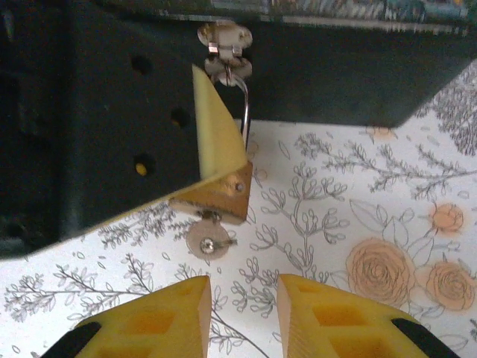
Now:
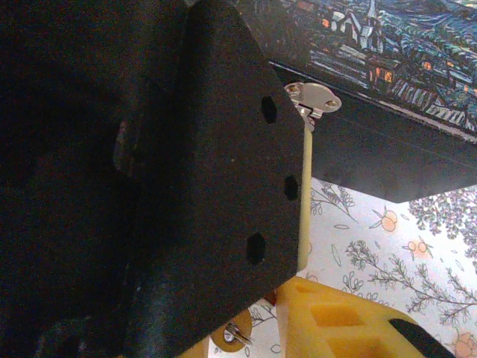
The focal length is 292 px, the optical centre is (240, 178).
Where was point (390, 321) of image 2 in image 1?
on the gripper
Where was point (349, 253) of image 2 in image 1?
[299, 146]
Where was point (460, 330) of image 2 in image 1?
[439, 201]
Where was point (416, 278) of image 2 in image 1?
[378, 159]
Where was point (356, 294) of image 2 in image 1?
[309, 180]
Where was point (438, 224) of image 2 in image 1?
hidden
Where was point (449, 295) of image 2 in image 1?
[421, 171]
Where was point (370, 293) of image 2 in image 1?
[325, 178]
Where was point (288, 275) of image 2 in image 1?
on the gripper
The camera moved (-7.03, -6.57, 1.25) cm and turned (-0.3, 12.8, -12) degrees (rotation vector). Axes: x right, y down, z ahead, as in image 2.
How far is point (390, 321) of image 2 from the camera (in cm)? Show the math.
In image 1: it moves with the camera, so can't triangulate
Depth: about 6.2 cm
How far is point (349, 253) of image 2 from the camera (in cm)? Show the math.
In image 1: (299, 146)
Lens distortion: small
Without the rotation = (299, 146) rotated by (0.3, -12.8, 12) degrees = (239, 151)
Shift in x = 239 - 349 = -110 px
Pixels from centre = 239 - 240 = -1 px
Depth = (focal length * move right - pixels from centre * move ahead) / shift = (292 * (-7.03) - (-1) * 1.25) / (-110) = (-2052.76 - (-1.25)) / (-110) = -2051.51 / (-110) = 18.7 cm
